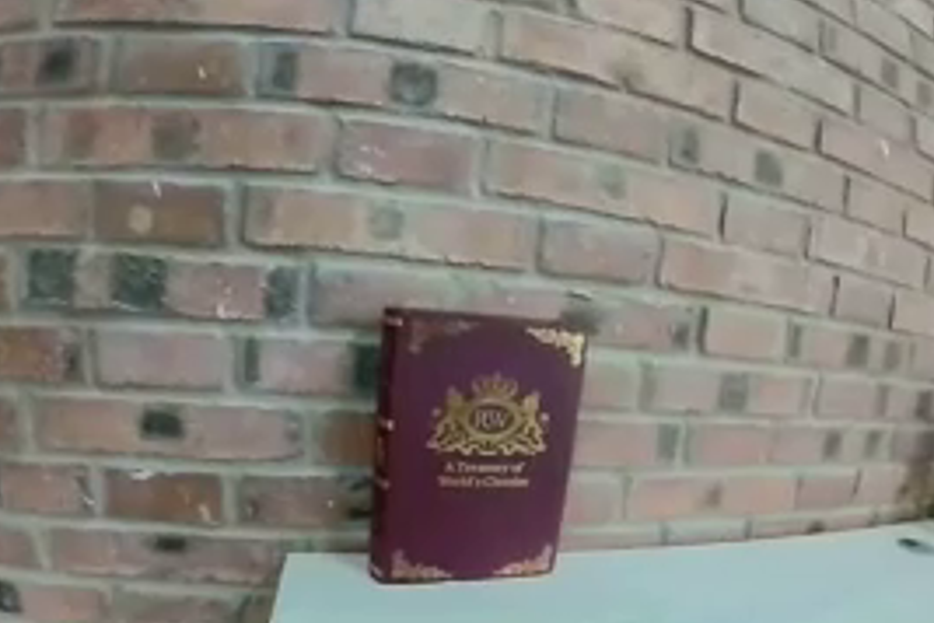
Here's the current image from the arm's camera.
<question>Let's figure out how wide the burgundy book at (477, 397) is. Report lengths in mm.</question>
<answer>around 156mm</answer>
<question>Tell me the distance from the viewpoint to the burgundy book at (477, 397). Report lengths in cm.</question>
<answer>around 39.7cm</answer>
